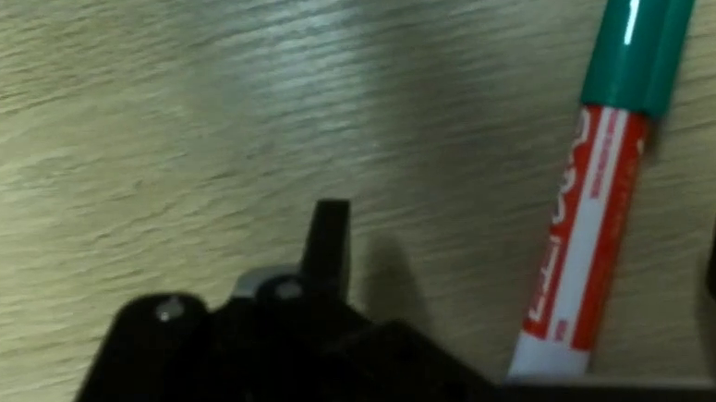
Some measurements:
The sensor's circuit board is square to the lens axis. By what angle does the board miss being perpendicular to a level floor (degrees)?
81°
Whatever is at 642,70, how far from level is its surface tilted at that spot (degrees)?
9°
